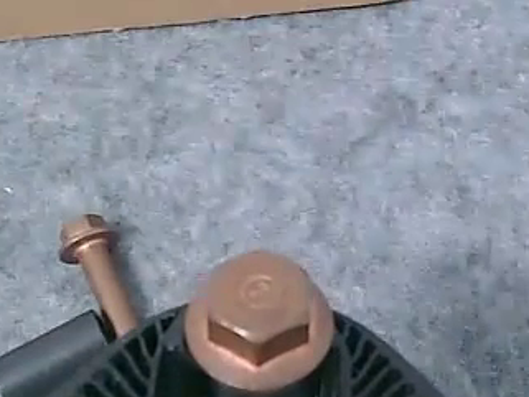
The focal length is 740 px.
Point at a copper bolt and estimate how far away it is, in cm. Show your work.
Pixel: (86, 238)
Edge pixels: (79, 220), (107, 318)
Apparent size = √((107 − 79)² + (318 − 220)²) = 102 px
Actual size ≈ 3.4 cm
Depth = focal length × actual size / apparent size = 740 × 3.4 / 102 = 24.7 cm
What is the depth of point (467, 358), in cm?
23.7
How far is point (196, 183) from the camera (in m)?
0.27
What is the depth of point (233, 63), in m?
0.29
